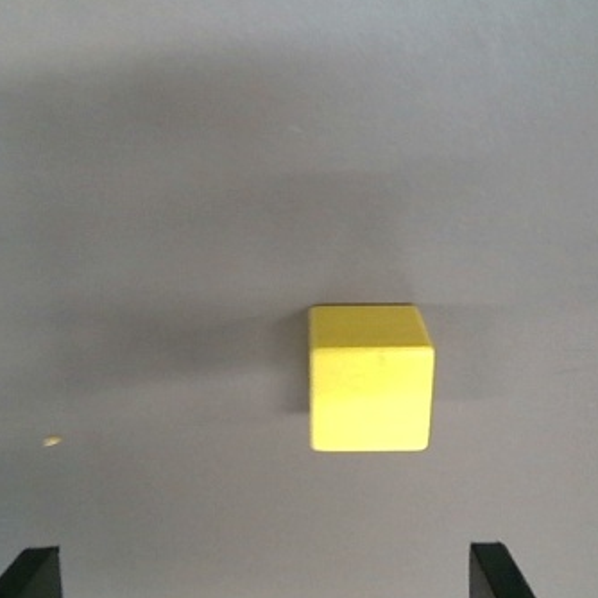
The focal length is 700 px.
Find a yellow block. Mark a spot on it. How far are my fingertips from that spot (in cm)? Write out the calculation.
Where the fingertips would meet: at (266, 557), depth ≈ 16.4 cm
Yellow block: at (373, 355), depth ≈ 28.0 cm
Forward = object depth - fingertip depth = 28.0 - 16.4 = 11.6 cm
Right of the fingertips ≈ 3.5 cm
Down from the fingertips ≈ -4.0 cm
Straight-line distance = sqrt(forward^2 + right^2 + down^2) = sqrt(11.6^2 + 3.5^2 + (-4.0)^2) = 12.8 cm
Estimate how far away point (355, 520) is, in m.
0.37
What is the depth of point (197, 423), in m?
0.35
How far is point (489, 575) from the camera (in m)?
0.13
